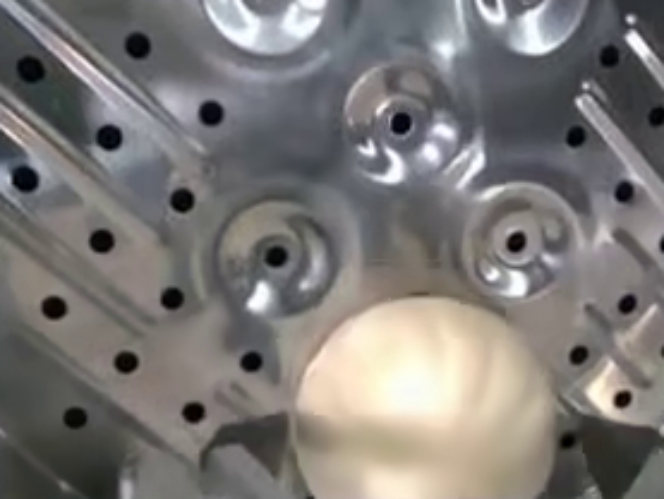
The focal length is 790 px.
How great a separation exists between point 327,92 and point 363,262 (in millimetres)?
49

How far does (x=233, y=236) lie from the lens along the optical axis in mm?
218

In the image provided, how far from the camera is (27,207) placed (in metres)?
0.21

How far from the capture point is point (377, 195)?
222 millimetres

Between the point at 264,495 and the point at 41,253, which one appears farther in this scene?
the point at 41,253

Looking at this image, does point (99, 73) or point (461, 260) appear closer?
point (99, 73)

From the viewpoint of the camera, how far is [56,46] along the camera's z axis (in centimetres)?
19.9

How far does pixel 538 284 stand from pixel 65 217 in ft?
0.44

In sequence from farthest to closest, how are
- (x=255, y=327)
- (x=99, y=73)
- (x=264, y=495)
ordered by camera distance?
(x=255, y=327)
(x=99, y=73)
(x=264, y=495)

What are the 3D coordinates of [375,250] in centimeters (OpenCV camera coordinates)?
(1.3, 0.0, 22.5)

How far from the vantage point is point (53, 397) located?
0.23m

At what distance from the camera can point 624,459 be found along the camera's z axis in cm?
18.5

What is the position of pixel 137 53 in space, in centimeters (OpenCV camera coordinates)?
(-4.9, -5.0, 20.4)

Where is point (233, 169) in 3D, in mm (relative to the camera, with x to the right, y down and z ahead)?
(-26, -21, 213)

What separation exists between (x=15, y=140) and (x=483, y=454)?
0.15 m

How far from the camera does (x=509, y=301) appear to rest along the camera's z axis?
233 mm

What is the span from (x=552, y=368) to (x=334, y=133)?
100 mm

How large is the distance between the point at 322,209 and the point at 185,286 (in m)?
0.04

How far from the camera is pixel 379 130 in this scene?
0.708 feet

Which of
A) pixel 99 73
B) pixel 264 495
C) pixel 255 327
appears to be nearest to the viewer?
pixel 264 495

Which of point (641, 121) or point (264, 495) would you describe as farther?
point (641, 121)

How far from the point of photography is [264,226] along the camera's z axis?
21.8 centimetres

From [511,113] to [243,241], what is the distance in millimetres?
84
